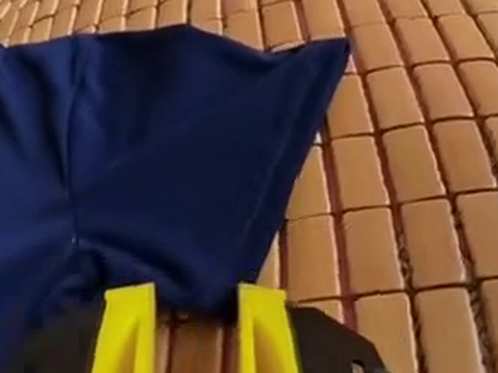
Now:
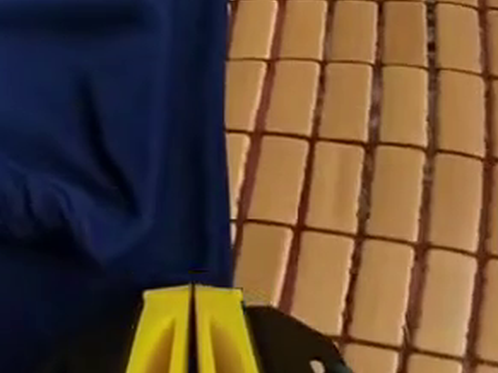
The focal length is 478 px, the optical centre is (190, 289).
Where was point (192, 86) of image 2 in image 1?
out of view
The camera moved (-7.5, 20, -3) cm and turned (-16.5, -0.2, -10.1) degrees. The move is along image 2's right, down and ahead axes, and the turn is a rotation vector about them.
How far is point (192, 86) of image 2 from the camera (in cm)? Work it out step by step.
Same point in image 1: out of view, so can't triangulate
Depth by eye ≈ 23.4 cm
